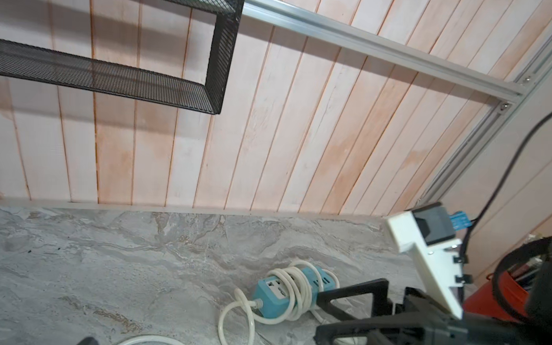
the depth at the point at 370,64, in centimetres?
57.5
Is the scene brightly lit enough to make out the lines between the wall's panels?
Yes, it's well lit.
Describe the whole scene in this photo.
A grey marble-patterned surface meets a wall of pale, pinkish wooden planks, with a metal rail and a black mesh frame above. A blue-green power strip wrapped in a white cord lies on the surface. A black gripper with a white part reaches in from the lower right, near something red at the edge.
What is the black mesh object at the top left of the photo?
It looks like a rectangular frame or shelf made of black metal mesh.
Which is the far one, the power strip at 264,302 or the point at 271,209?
point at 271,209
